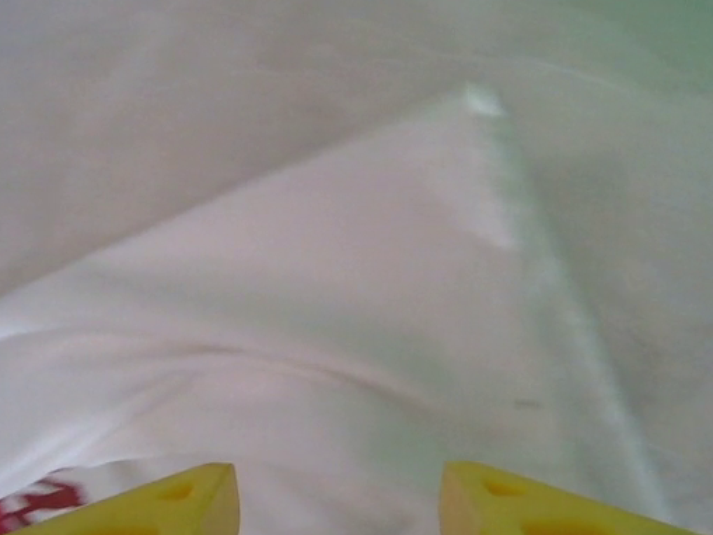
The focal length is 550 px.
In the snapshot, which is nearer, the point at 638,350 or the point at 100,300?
the point at 638,350

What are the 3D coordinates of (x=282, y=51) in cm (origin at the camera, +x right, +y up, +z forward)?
(-2.3, 6.6, 16.8)

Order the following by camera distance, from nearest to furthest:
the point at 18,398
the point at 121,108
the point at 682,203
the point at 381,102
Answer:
the point at 682,203
the point at 381,102
the point at 121,108
the point at 18,398

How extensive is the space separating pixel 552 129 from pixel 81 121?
0.16 m

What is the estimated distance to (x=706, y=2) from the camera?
13.3cm

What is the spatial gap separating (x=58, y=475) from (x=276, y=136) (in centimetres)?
16.7

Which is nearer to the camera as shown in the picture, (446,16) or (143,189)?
(446,16)

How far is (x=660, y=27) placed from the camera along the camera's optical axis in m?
0.14

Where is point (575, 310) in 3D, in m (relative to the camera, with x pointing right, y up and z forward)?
(0.058, -0.011, 0.149)

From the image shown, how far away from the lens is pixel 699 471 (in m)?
0.14

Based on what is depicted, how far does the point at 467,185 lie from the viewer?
0.508ft

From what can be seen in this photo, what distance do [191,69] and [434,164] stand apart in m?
0.09

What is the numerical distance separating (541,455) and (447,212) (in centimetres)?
7.4

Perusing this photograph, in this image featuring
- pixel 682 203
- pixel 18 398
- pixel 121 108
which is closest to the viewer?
pixel 682 203

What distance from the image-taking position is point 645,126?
0.14 m

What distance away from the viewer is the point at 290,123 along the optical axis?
0.17m

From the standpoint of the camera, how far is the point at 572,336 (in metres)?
0.15

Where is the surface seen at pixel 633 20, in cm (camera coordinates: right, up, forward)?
(6.7, 6.0, 13.8)

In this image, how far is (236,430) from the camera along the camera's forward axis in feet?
0.62

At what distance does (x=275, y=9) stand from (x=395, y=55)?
41 millimetres

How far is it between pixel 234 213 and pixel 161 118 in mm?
42

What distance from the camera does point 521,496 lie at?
7.6 centimetres

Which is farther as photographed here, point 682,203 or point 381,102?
point 381,102
